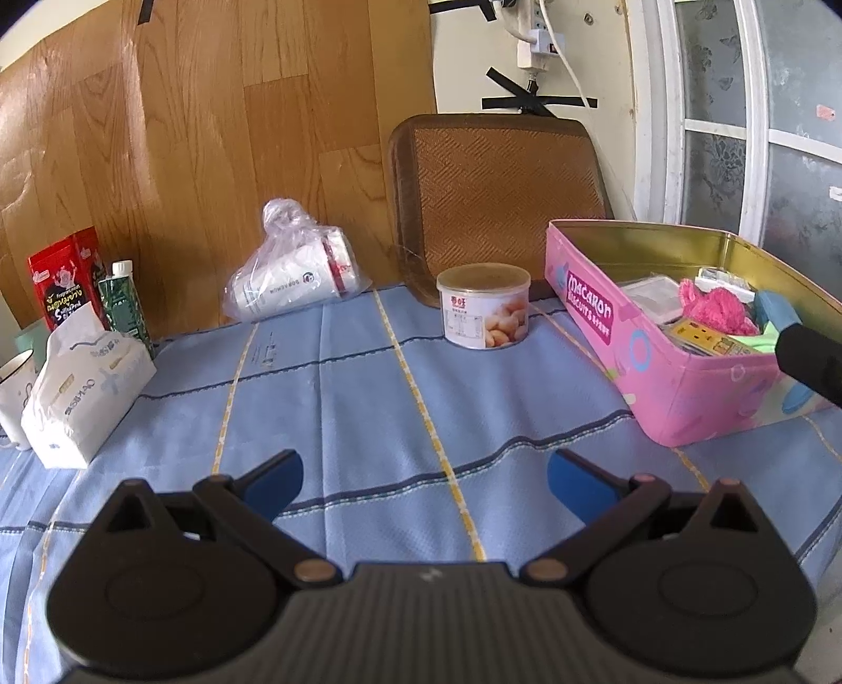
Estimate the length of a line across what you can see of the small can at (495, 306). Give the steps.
Physical span ~ 7.5 cm
Edge pixels: (441, 306), (527, 306)
Span in pixels = 527 - 441 = 86 px
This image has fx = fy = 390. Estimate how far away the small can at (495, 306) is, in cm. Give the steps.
Distance from the camera = focal length * physical span / span in pixels = 390 * 7.5 / 86 = 34.0 cm
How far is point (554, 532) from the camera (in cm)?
18.2
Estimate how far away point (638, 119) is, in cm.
56.3
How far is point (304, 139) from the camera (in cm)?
44.5
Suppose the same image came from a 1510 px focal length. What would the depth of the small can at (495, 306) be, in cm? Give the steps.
Distance from the camera = focal length * physical span / span in pixels = 1510 * 7.5 / 86 = 131.7 cm
